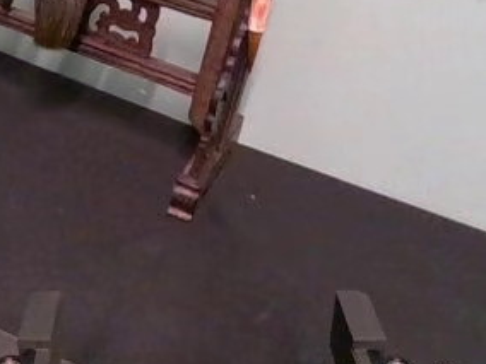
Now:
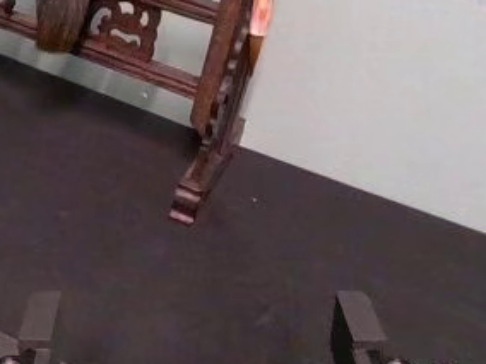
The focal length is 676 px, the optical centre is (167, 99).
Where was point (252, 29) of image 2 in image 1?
[251, 26]
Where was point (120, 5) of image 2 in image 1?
[119, 2]
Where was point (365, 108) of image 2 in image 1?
[363, 105]
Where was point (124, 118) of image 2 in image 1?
[122, 115]
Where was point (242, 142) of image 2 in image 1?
[240, 139]
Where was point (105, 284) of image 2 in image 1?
[103, 281]
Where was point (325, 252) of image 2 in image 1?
[324, 249]
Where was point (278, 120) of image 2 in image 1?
[276, 117]
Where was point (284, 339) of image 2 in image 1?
[283, 335]
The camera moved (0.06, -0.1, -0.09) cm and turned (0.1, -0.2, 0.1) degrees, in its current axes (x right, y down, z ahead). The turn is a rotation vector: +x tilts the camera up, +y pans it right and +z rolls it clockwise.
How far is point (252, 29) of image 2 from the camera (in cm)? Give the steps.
Same point in image 1: (251, 26)
Lens distortion: small
Corrected for the turn = (251, 26) rotated by (-0.1, 0.2, -0.1) degrees = (253, 27)
Parallax in y = 27 − 29 = -2 px, too small to triangulate
Depth ≈ 34.3 cm
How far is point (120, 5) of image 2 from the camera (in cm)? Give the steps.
Same point in image 1: (119, 2)
Lens distortion: small
Corrected for the turn = (119, 2) rotated by (-0.1, 0.2, -0.1) degrees = (121, 3)
Parallax in y = 3 − 5 = -2 px, too small to triangulate
Depth ≈ 38.9 cm
